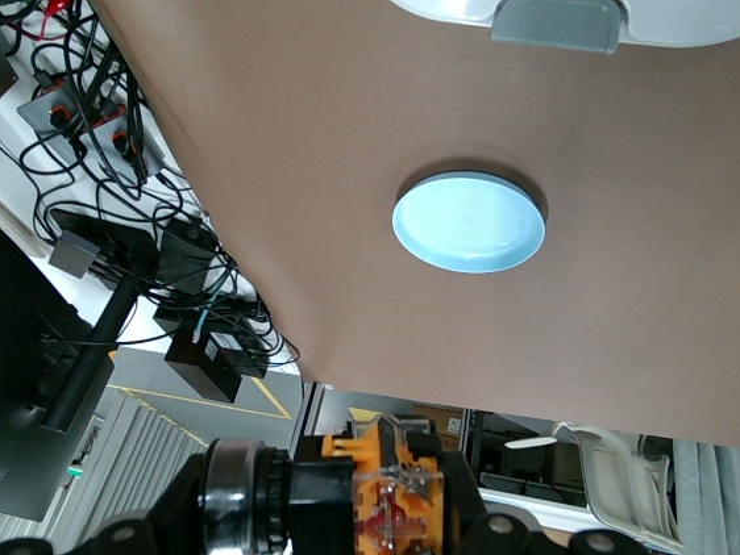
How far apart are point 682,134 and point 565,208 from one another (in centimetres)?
13.9

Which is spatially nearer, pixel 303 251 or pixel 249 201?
pixel 249 201

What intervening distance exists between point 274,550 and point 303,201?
1.869 ft

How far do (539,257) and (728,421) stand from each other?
0.60m

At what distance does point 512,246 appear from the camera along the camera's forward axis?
2.138 ft

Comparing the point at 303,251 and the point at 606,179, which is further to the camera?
the point at 303,251

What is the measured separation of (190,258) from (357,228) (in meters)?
0.31

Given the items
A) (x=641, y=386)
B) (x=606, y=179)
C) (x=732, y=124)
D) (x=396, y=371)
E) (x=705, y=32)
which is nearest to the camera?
(x=705, y=32)

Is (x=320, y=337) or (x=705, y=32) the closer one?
(x=705, y=32)

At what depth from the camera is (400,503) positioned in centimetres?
13.1

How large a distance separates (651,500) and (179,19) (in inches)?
71.16

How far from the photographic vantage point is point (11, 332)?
723 millimetres

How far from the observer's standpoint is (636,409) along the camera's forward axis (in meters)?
0.99

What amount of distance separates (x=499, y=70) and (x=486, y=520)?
1.412ft

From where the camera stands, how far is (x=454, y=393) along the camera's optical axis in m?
1.12

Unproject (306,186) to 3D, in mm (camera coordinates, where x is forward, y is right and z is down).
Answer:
(646, -81, -116)

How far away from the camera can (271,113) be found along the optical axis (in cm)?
55.6

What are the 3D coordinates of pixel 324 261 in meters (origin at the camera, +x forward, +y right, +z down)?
(0.783, -0.070, -0.025)

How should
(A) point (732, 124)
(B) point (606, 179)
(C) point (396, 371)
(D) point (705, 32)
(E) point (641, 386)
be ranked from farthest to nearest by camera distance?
(C) point (396, 371) > (E) point (641, 386) > (B) point (606, 179) > (A) point (732, 124) > (D) point (705, 32)

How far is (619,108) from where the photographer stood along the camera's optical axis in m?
0.46

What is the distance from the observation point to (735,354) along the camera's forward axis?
755 millimetres

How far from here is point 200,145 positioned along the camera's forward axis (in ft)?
2.04

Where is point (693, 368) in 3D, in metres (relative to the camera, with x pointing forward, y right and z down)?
(0.813, 0.515, 0.146)
